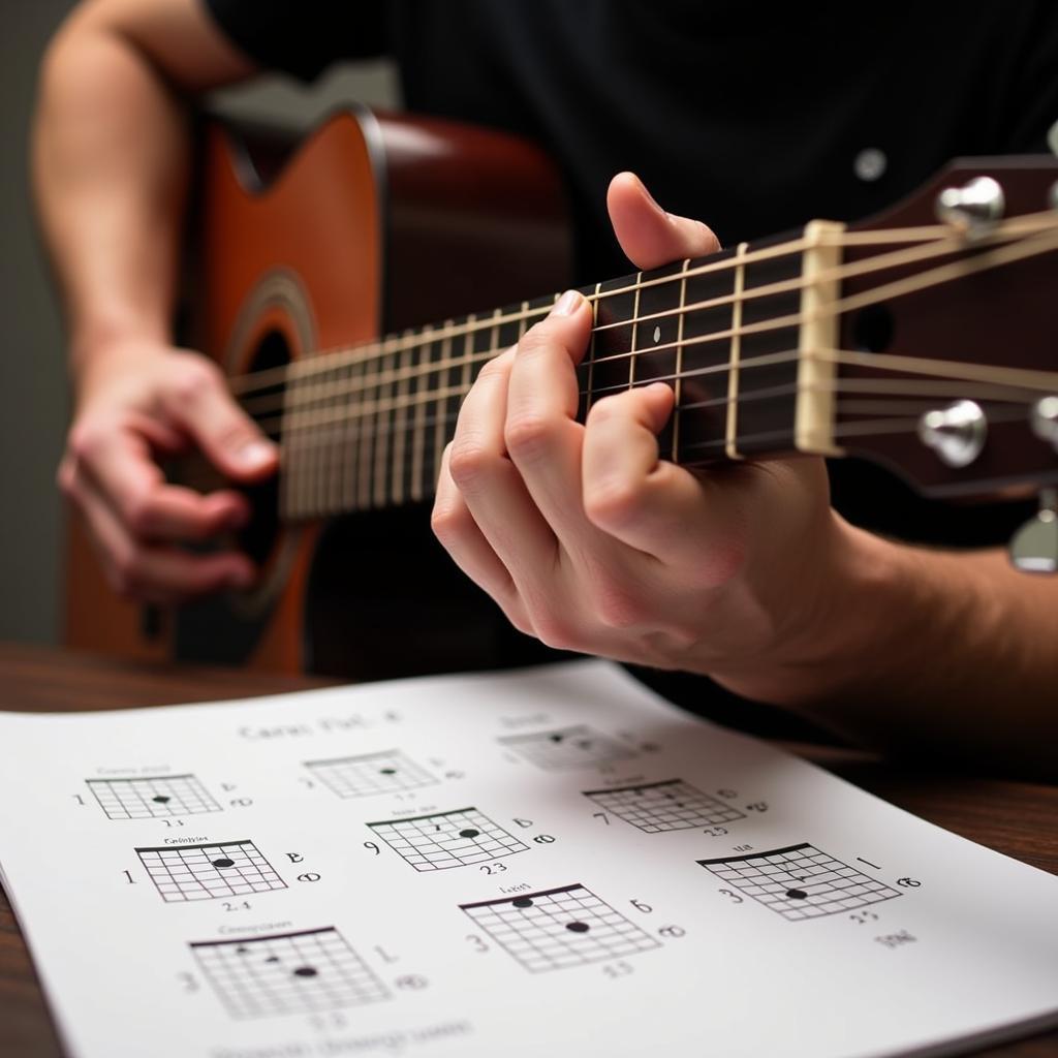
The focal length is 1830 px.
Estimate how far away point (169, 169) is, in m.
1.405
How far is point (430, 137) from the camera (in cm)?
110.6
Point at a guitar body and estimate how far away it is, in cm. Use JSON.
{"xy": [328, 292], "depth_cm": 111.7}
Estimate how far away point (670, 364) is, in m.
0.717
